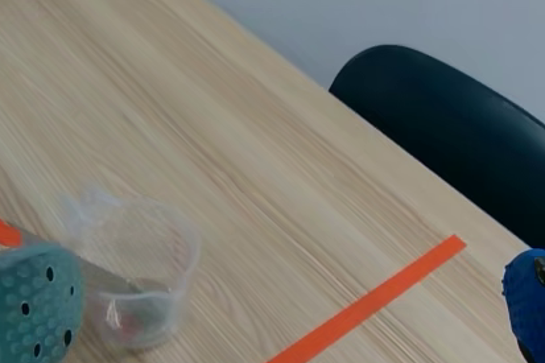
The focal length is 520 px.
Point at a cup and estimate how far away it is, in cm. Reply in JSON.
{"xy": [141, 243], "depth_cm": 46.4}
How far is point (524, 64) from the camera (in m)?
1.046
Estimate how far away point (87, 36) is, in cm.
66.4
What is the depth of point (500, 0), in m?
0.939
